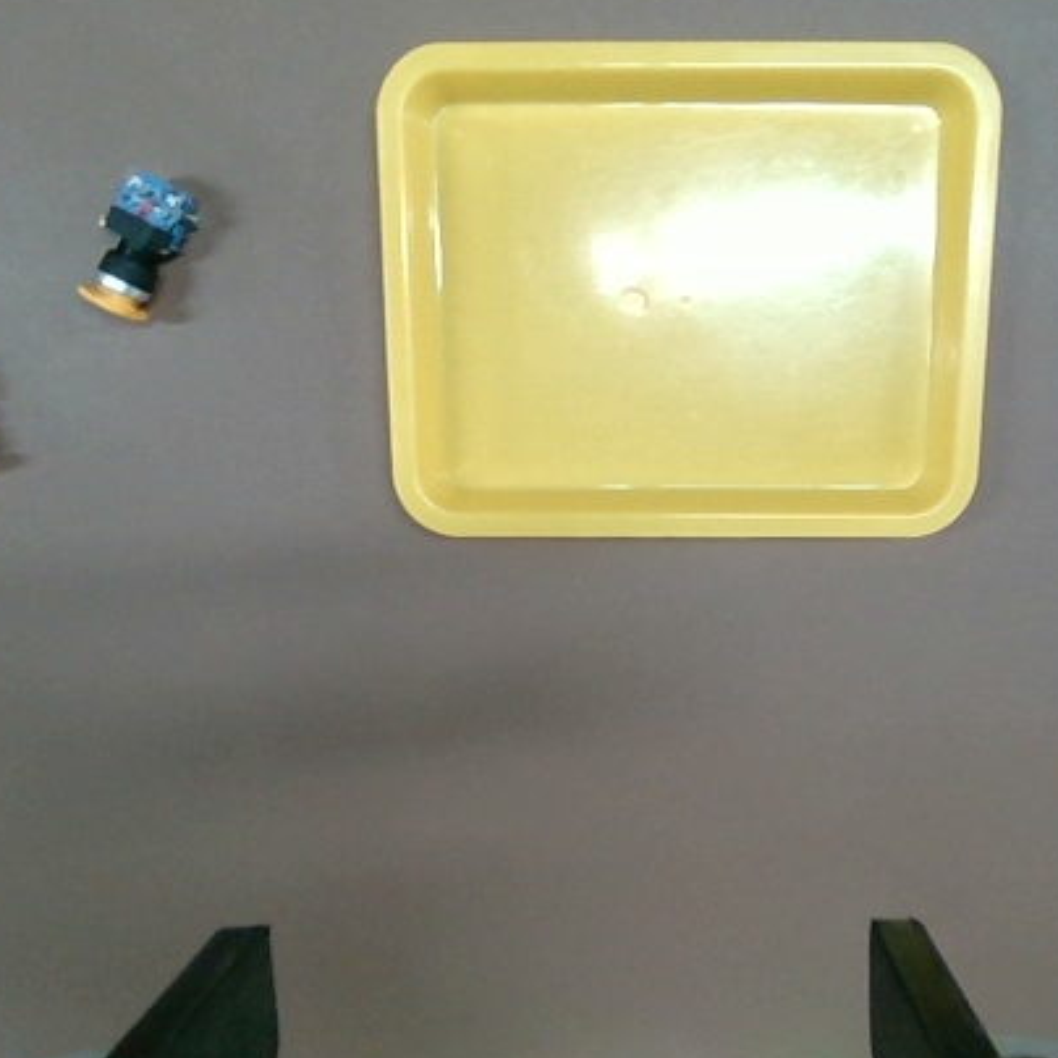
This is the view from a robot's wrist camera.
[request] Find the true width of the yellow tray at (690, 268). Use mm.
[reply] 332 millimetres, roughly.
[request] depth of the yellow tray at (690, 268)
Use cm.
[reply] Its depth is about 57.7 centimetres.
